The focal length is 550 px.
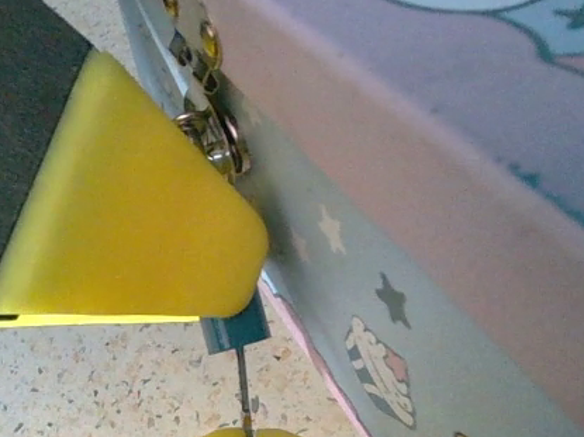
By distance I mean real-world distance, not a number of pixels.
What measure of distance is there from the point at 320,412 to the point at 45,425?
0.10 metres

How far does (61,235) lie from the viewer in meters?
0.06

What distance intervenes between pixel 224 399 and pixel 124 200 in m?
0.12

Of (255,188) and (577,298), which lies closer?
(577,298)

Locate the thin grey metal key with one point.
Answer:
[245,395]

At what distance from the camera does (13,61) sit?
6.3 cm

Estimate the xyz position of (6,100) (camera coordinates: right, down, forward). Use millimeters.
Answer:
(-34, -14, 63)

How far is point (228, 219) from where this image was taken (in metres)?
0.08

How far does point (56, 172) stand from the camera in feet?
0.21

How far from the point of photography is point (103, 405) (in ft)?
0.61

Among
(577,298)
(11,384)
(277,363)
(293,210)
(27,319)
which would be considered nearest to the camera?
(577,298)

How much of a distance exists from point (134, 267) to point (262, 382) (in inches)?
4.30

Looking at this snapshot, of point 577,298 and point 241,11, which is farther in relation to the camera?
point 241,11

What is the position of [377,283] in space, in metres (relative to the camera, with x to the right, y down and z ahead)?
(0.010, 0.008, 0.067)

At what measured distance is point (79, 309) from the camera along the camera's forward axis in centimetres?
6.6

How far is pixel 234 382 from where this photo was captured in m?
0.17

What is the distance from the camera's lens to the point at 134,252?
70 millimetres

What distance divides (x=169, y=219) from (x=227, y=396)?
112mm
